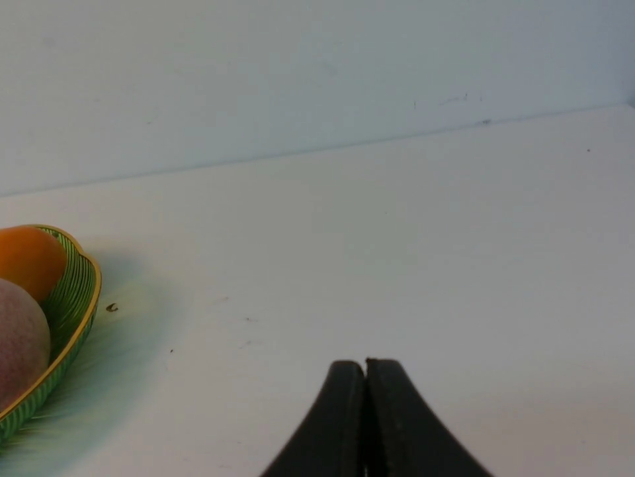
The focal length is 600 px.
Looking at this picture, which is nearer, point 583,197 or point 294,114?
point 583,197

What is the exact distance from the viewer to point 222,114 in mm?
560

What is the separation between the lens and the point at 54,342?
0.384 meters

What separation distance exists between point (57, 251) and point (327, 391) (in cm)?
36.8

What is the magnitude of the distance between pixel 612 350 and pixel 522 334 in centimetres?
4.7

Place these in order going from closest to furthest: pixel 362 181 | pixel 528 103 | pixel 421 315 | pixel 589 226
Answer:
pixel 421 315
pixel 589 226
pixel 362 181
pixel 528 103

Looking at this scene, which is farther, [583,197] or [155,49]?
[155,49]

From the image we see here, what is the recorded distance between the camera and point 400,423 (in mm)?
88

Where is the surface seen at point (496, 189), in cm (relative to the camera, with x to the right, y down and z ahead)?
(14.2, -3.9, 47.2)

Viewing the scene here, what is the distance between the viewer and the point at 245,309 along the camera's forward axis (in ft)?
1.306

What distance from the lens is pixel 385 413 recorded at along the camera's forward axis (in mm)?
91

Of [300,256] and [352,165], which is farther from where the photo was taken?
[352,165]

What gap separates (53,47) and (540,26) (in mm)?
416

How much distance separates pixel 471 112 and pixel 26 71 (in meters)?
0.397

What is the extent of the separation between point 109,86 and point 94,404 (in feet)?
0.999

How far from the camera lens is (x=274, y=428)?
12.36 inches

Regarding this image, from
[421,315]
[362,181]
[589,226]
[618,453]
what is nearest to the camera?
[618,453]

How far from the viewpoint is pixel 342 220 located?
469 mm

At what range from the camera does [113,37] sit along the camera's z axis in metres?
0.518

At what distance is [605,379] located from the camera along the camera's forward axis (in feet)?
0.998

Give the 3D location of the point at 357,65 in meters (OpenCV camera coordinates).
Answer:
(0.036, -0.153, 0.535)

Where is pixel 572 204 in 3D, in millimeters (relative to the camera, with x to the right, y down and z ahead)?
(189, -25, 438)

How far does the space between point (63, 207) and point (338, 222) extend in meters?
0.265
